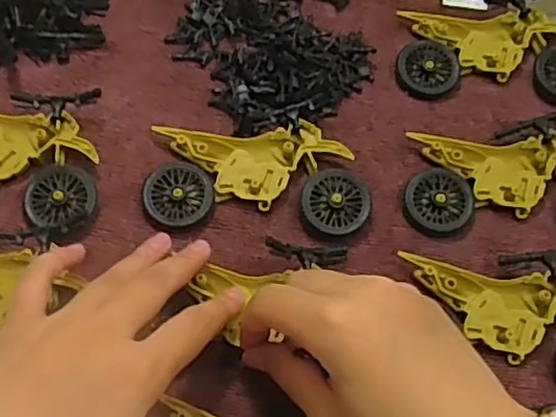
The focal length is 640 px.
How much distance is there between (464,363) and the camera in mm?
245

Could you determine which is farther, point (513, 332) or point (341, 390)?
point (513, 332)

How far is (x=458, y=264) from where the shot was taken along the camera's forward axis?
34.2 cm

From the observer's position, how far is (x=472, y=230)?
13.86 inches

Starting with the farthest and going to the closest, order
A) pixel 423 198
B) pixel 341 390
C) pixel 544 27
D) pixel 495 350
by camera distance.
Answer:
pixel 544 27, pixel 423 198, pixel 495 350, pixel 341 390

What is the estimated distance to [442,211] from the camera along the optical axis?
0.349m

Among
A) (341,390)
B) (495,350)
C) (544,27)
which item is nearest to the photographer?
(341,390)

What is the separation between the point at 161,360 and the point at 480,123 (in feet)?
0.784

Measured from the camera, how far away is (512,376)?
31.9 cm

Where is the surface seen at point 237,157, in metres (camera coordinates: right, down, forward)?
(-0.022, -0.028, 0.348)

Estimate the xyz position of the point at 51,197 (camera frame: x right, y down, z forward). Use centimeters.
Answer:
(-11.7, -0.6, 32.3)

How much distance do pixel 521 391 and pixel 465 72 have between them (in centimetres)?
18.9

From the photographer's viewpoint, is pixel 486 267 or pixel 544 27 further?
pixel 544 27

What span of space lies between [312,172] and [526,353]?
0.461 feet

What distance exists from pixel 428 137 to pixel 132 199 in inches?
6.60

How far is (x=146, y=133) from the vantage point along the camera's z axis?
35.6cm

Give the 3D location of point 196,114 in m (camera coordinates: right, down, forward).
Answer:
(-0.046, -0.053, 0.364)

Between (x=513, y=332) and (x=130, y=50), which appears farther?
(x=130, y=50)

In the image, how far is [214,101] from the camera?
0.369 meters

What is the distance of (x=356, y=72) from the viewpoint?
38.8cm

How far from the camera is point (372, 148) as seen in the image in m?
0.368

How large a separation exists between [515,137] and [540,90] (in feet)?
0.147

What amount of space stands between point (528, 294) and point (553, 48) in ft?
0.515
